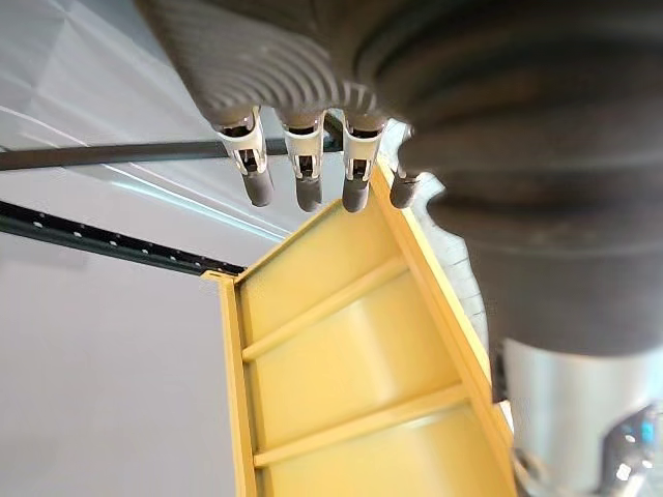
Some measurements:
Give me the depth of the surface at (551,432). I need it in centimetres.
About 6.9 cm
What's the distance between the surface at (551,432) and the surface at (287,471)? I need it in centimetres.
About 51.5 cm
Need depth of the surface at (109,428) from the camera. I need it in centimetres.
About 67.4 cm
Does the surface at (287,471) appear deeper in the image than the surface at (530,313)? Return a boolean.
True
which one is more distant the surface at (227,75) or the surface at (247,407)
The surface at (247,407)
